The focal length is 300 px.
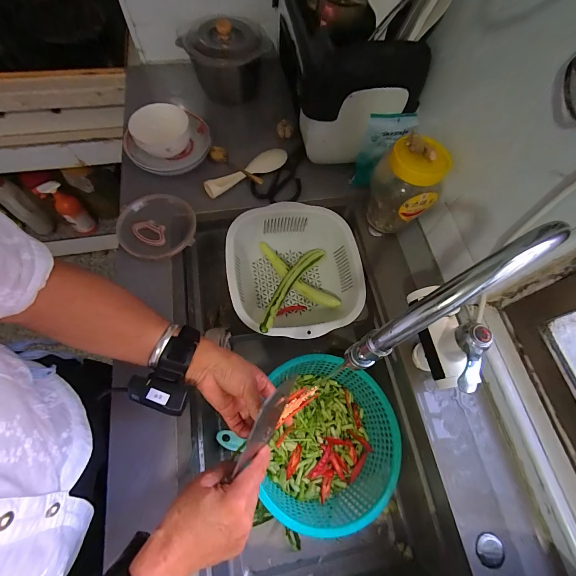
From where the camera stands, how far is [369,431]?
2.017 feet

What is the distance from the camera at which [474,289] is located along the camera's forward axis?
193mm

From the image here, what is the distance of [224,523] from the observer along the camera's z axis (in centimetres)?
30.6

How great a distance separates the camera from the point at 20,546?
207 mm

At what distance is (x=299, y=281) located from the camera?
0.649 m

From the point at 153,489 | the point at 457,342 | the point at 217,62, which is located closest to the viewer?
the point at 457,342

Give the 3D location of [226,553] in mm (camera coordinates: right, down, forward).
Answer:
(-64, 276, 312)

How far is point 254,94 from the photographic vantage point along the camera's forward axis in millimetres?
701

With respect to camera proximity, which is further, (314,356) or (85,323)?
(314,356)

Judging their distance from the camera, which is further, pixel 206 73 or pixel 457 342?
pixel 206 73

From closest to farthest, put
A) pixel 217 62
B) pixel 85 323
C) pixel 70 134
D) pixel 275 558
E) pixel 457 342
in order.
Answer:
1. pixel 85 323
2. pixel 457 342
3. pixel 275 558
4. pixel 217 62
5. pixel 70 134

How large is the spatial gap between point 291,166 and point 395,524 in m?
0.751

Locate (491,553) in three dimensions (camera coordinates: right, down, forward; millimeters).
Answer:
(278, 364, 411)

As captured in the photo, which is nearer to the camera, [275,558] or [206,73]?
[275,558]

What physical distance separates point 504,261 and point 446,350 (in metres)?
0.252

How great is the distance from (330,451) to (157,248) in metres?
0.516

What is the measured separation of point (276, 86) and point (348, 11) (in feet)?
0.758

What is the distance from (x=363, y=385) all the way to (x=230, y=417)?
297 millimetres

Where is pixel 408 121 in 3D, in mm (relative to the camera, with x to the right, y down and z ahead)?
(221, -307, 552)

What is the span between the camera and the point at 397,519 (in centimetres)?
58.4

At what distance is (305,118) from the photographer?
54.6 centimetres

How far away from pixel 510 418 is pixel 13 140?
1357mm

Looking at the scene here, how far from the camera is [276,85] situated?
67.4 cm
